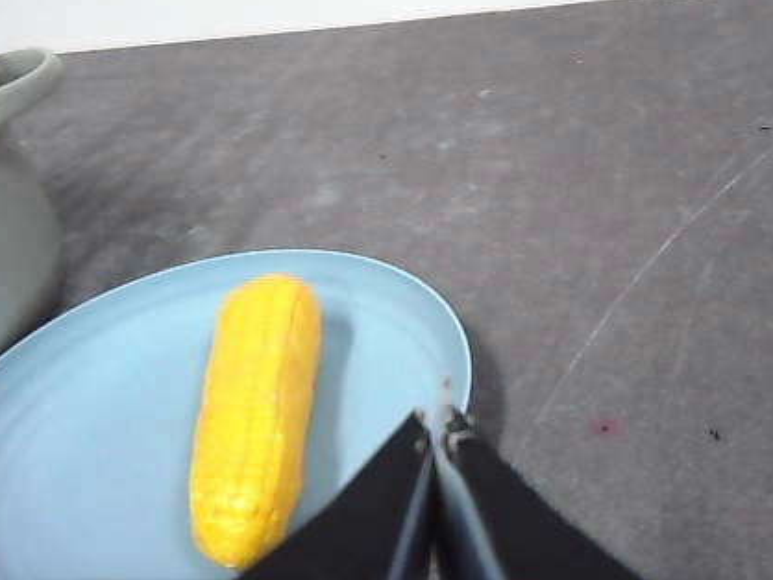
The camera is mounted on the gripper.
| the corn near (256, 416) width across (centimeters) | 4 |
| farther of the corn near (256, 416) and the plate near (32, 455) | plate |
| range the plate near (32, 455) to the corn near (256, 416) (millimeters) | 105 |
